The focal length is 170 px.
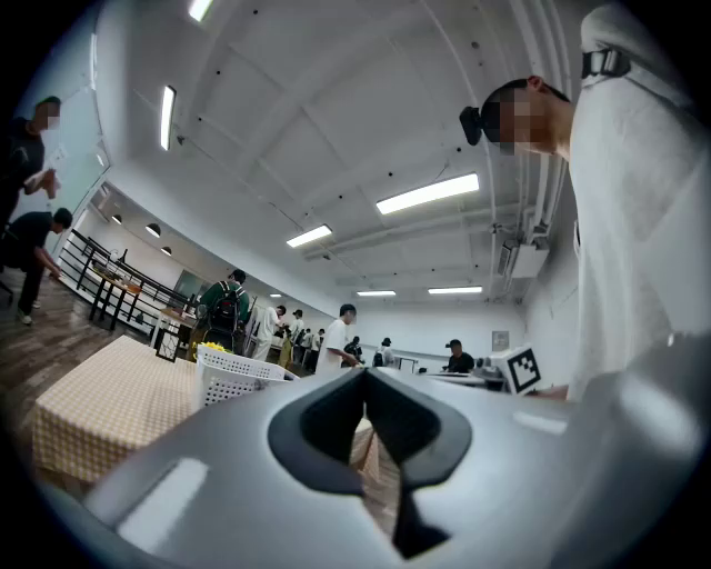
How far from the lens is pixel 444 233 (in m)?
2.742

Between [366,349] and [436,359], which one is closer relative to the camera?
[436,359]

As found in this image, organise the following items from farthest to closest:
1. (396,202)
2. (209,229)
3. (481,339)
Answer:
1. (481,339)
2. (209,229)
3. (396,202)

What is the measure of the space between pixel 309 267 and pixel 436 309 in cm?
400.7

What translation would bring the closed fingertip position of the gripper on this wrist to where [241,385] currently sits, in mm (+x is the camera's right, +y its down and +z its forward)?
(-310, 209, 232)

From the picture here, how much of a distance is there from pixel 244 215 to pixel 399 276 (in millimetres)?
4261

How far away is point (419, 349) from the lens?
4.514 meters

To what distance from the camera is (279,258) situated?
4189 millimetres

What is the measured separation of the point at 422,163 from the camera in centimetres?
200.8

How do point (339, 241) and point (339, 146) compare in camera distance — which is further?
point (339, 241)

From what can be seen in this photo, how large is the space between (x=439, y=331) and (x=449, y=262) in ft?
6.831

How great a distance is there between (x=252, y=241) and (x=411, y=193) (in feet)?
12.185

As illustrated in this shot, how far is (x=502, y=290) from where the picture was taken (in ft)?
11.003

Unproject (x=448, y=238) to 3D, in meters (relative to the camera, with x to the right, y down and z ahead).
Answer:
(1.736, -0.883, 2.979)

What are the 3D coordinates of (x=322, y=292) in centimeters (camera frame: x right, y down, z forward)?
(-115.5, 29.3, 527.7)

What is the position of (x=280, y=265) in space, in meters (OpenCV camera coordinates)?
(-2.084, -0.497, 4.208)

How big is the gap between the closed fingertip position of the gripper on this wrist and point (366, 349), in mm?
5585

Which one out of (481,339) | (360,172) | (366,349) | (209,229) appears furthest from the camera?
(366,349)

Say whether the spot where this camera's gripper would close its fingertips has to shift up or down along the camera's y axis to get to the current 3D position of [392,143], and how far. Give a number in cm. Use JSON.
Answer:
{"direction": "up", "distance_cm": 196.8}

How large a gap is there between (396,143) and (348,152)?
0.717 m

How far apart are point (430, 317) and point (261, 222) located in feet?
17.531

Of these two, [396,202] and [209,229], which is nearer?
[396,202]

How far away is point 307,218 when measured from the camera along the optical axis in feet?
11.682

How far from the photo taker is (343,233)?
3.748 meters

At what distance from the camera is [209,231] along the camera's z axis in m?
2.821

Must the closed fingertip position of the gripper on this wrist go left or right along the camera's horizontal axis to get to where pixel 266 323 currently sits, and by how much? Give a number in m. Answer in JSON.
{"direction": "left", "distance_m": 1.917}

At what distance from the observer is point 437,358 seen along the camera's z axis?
4.211 metres
